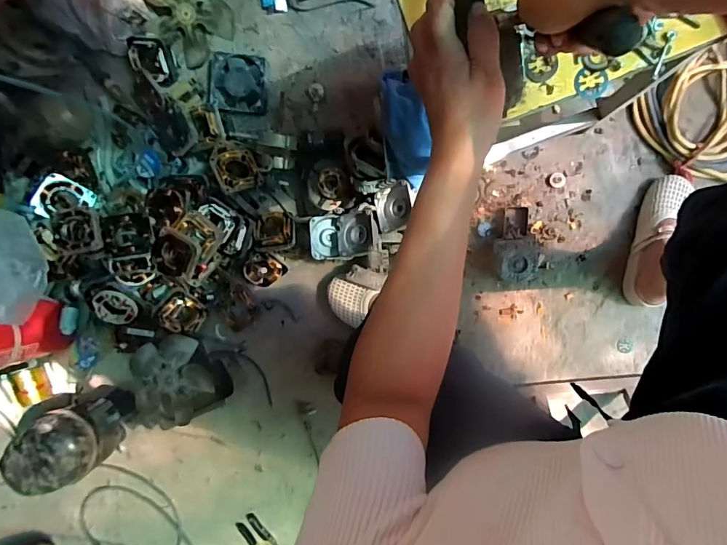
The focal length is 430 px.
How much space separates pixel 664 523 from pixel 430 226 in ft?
0.752

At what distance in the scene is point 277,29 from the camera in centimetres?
91.4

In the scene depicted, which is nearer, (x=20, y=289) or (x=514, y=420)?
(x=20, y=289)

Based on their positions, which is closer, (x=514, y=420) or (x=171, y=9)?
(x=514, y=420)

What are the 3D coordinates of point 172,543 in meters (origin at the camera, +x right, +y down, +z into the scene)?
(-0.438, 0.626, 0.994)

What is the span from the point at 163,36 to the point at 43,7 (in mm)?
201

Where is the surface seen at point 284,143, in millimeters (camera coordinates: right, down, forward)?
(-151, -249, 858)

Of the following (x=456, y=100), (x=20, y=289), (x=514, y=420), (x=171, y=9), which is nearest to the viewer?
(x=456, y=100)

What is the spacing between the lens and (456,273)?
1.167ft

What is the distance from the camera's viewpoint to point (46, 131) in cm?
91.7

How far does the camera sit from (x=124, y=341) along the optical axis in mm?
961

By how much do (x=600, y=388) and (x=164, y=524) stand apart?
101.3 cm

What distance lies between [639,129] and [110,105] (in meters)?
1.083

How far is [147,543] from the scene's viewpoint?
1.004m

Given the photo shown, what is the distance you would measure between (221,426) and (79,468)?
0.856 ft

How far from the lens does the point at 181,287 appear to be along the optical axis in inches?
34.46

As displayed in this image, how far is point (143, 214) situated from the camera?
83.9 centimetres

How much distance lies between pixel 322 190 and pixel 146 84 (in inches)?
16.85

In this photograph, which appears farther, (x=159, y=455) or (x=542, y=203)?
(x=159, y=455)

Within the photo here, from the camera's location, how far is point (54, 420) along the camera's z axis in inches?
33.89

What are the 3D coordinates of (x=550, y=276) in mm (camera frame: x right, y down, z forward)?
(382, 10, 845)

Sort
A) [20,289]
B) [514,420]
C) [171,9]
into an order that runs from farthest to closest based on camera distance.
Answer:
[171,9], [514,420], [20,289]

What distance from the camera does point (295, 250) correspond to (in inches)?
35.94
